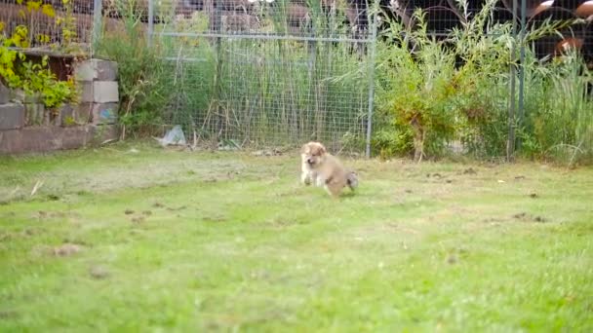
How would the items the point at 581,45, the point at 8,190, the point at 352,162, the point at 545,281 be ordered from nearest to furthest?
the point at 545,281 → the point at 8,190 → the point at 352,162 → the point at 581,45

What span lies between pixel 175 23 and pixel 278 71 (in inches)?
68.4

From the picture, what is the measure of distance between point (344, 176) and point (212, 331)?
13.7 ft

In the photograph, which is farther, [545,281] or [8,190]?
[8,190]

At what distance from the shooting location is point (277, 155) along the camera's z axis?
37.4ft

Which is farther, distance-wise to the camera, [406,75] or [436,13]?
[436,13]

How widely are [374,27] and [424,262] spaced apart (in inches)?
257

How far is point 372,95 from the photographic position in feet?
37.3

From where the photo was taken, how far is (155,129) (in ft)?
40.2

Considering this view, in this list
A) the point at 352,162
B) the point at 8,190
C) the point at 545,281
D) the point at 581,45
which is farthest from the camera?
the point at 581,45

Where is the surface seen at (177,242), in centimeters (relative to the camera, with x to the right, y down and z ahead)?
(-71, 45, 544)

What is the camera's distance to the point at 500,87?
11164 mm

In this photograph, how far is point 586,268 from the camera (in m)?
5.24

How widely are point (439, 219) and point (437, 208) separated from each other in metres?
0.57

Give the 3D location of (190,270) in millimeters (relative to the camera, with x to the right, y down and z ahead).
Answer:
(-541, 531, 4691)

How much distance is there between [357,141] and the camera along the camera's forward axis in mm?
11609

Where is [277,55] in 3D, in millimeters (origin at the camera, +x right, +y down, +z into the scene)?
(-246, -1443, 11867)

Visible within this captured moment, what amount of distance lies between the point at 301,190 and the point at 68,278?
12.6 feet

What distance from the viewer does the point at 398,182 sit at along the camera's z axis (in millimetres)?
8977

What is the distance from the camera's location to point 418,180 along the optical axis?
9.27m

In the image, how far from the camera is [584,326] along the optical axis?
4.26m

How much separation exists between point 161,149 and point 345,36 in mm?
2739
